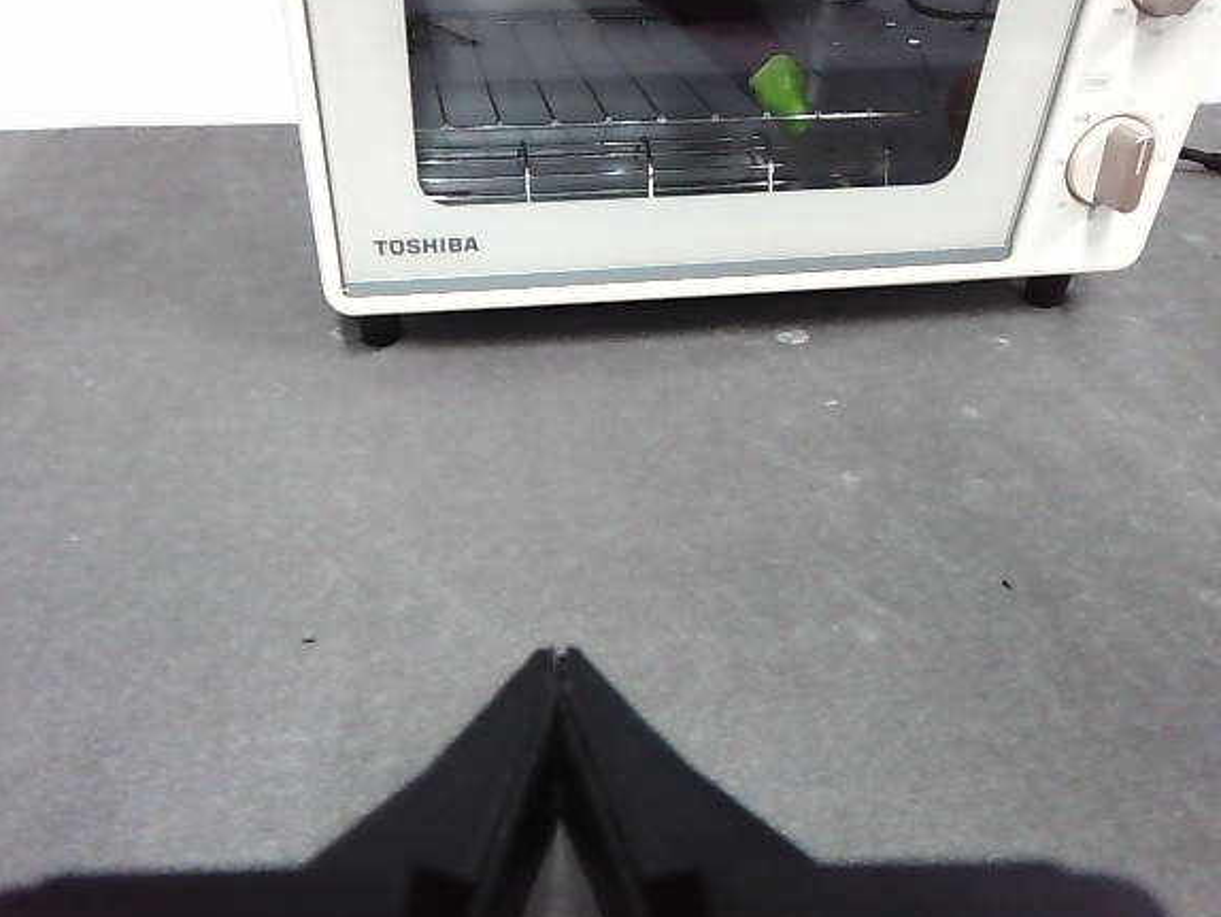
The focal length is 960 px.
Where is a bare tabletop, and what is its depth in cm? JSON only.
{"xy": [179, 528], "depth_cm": 32.8}
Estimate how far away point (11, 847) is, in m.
0.232
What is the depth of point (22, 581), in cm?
30.7
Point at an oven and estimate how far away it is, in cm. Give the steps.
Position in the image: (711, 228)
Edges: (305, 161), (1175, 161)
Size in pixels = 1175 − 305 = 870 px
Real size ≈ 35.5 cm
Distance from the camera = focal length × real size ÷ size in pixels = 960 × 35.5 ÷ 870 = 39.2 cm
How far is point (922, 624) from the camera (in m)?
0.295
